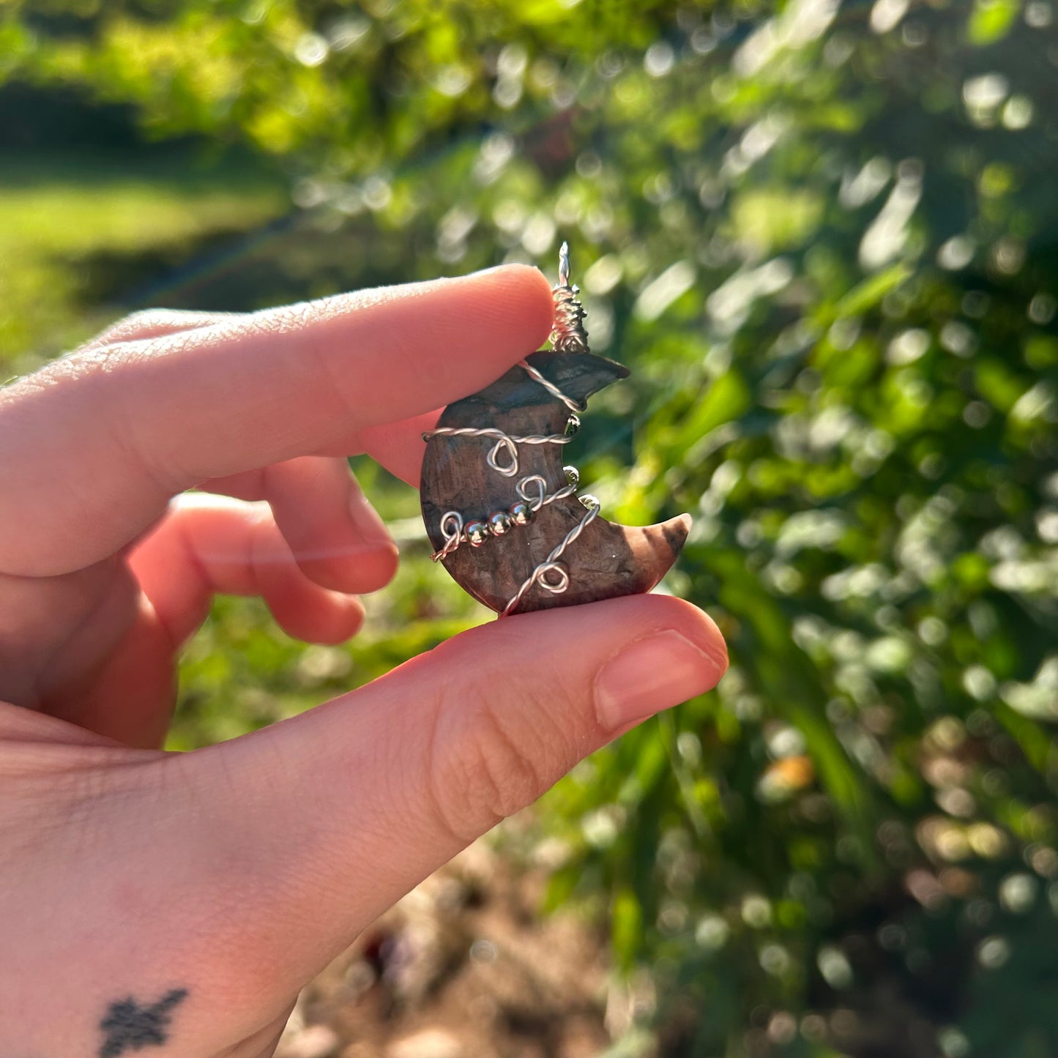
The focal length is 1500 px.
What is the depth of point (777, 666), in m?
0.19
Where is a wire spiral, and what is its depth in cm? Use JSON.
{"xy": [567, 311], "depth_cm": 17.1}
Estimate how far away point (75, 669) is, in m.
0.18
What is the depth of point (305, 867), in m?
0.15
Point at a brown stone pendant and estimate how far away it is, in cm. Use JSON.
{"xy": [531, 485], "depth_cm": 16.1}
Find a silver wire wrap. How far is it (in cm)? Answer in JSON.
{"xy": [508, 446], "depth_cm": 16.1}
